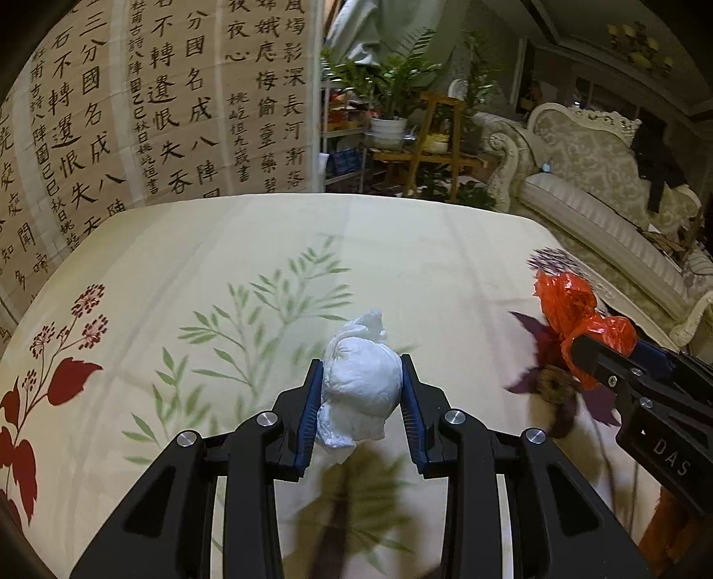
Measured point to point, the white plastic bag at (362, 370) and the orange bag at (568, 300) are 12.4 cm apart.
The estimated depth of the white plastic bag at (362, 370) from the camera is 9.3 cm.
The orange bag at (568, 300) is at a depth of 12.2 cm.
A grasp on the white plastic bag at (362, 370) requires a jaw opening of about 2.8 cm.
